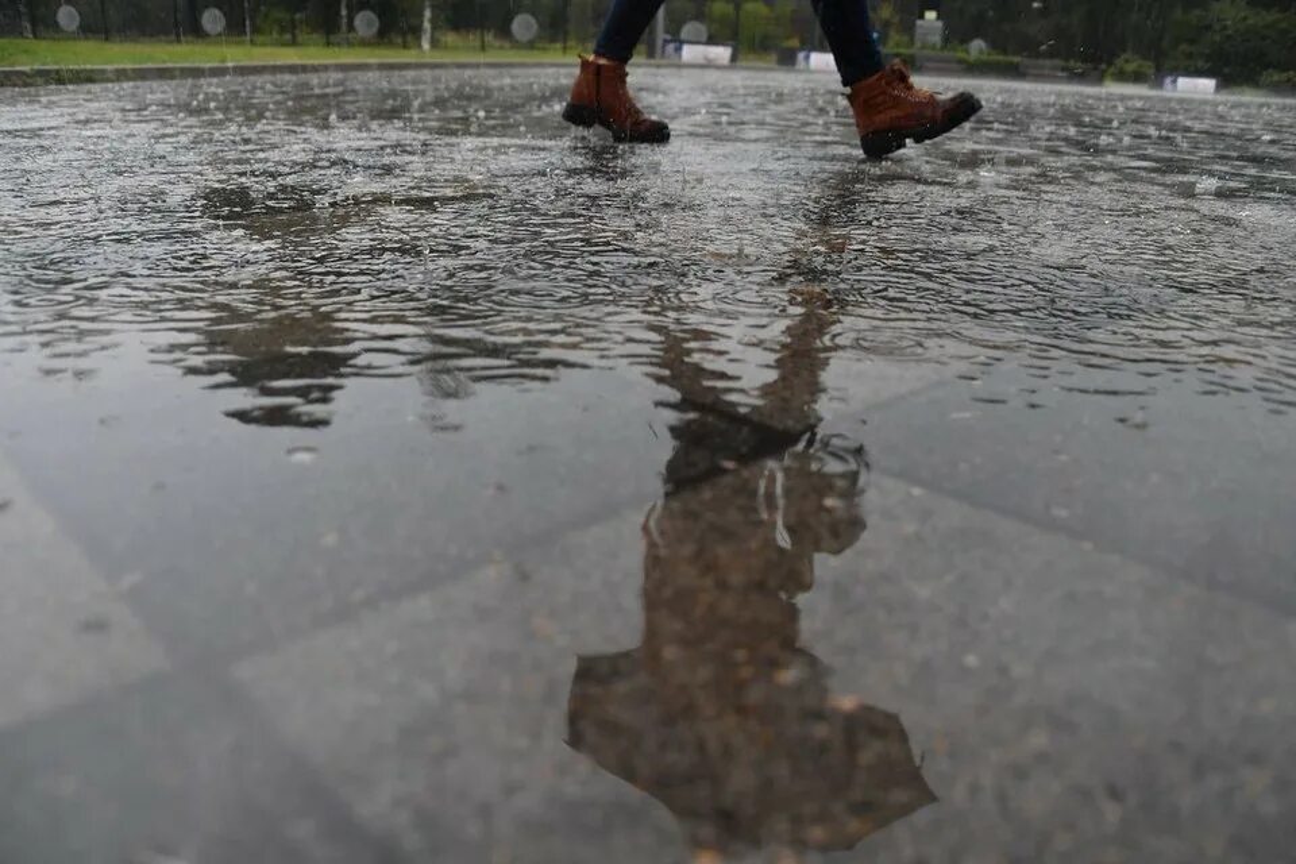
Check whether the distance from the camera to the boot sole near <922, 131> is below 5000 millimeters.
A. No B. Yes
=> B
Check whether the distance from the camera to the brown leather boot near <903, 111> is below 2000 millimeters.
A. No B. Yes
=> A
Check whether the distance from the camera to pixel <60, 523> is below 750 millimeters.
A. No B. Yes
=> A
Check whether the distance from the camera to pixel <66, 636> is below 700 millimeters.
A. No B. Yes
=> A
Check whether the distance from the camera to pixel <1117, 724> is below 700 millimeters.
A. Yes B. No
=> B
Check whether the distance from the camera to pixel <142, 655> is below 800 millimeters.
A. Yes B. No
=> B
